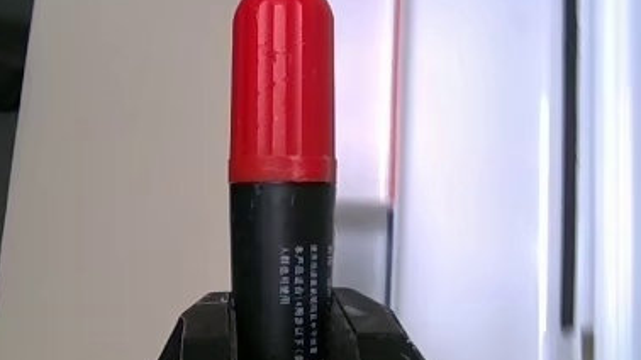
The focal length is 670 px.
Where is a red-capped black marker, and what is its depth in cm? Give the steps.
Position in the image: (284, 92)
Edge pixels: (233, 286), (329, 286)
Apparent span = 329 - 233 = 96 px
True span: about 1.6 cm
Depth = focal length * true span / apparent span = 670 * 1.6 / 96 = 11.2 cm
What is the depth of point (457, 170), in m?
0.180
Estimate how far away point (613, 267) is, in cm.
16.3
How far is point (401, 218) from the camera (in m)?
0.180
